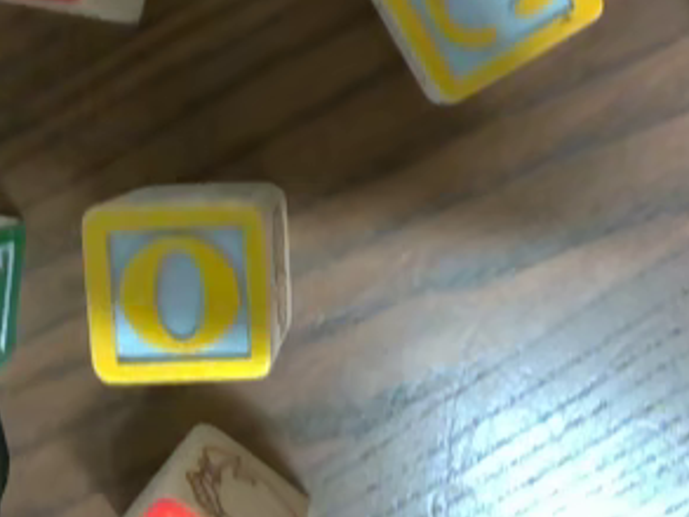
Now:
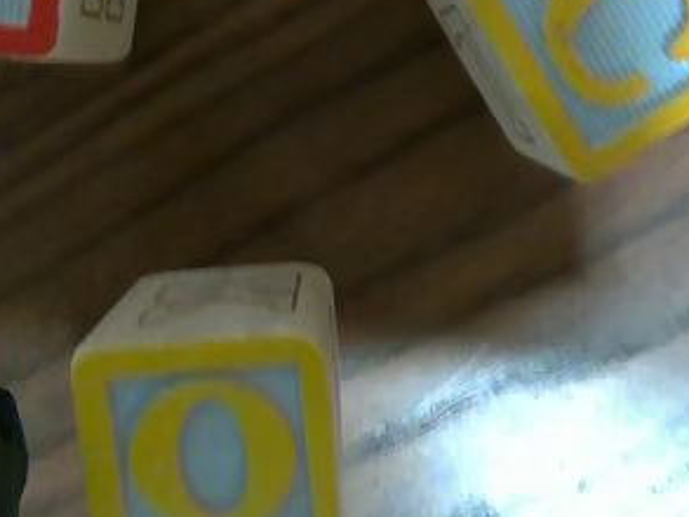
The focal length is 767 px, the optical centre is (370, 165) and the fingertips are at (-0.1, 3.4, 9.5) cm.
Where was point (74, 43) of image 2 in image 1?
out of view
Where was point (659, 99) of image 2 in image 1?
[506, 44]
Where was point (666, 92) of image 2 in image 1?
[511, 39]
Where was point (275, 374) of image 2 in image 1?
[226, 234]
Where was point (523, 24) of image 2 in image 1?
out of view
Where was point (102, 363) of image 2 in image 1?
[104, 219]
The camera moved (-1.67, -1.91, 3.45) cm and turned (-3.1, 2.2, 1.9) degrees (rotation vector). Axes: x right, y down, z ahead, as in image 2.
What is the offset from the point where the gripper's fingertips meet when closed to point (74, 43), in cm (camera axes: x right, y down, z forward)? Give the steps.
Same point in image 1: out of view, so can't triangulate
Depth by eye ~ 9.0 cm
Right of the camera = (x - centre x) * depth / focal length = (74 - 370) * 9.0 / 767 = -3.5 cm
Down from the camera = (y - centre y) * depth / focal length = (43 - 165) * 9.0 / 767 = -1.4 cm
Offset = (right, down, depth) - fingertips = (-3.5, -1.4, 9.0) - (-0.1, 3.4, 9.5) = (-3.4, -4.8, -0.5) cm
Would closing now pinch that exact spot? no
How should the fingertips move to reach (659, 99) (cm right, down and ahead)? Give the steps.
Same point in image 1: (506, 44)
Lens distortion: small
With the camera's turn undone = (506, 44) rotated by (3.1, -2.2, -1.9) degrees = (472, -2)
Parallax in x = 472 - 659 = -187 px
Pixels from centre = 472 - 370 = 102 px
Depth = (focal length * move right - pixels from centre * move ahead) / parallax = (767 * (-1.67) - 102 * 3.45) / (-187) = (-1280.89 - 351.9) / (-187) = -1632.79 / (-187) = 8.7 cm
Right of the camera = (x - centre x) * depth / focal length = (659 - 370) * 8.7 / 767 = 3.3 cm
Down from the camera = (y - centre y) * depth / focal length = (99 - 165) * 8.7 / 767 = -0.7 cm
Offset = (right, down, depth) - fingertips = (3.3, -0.7, 8.7) - (-0.1, 3.4, 9.5) = (3.4, -4.1, -0.8) cm
Would closing now pinch that exact spot? no
